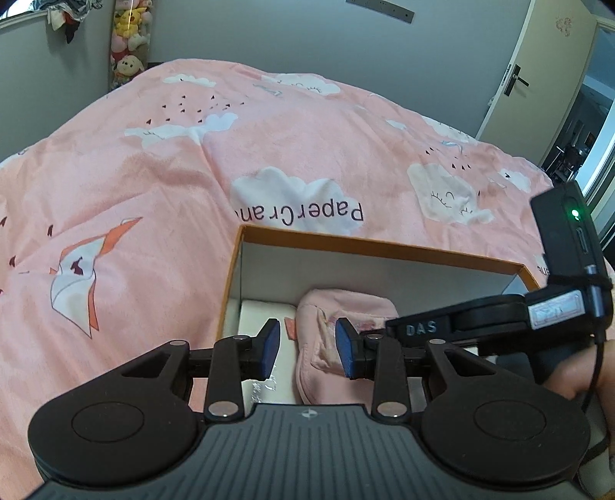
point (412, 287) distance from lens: 26 centimetres
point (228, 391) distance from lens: 7 centimetres
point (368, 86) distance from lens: 157 centimetres
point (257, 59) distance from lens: 144 centimetres
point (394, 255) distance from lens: 23 centimetres
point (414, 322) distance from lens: 15 centimetres
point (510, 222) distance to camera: 54 centimetres
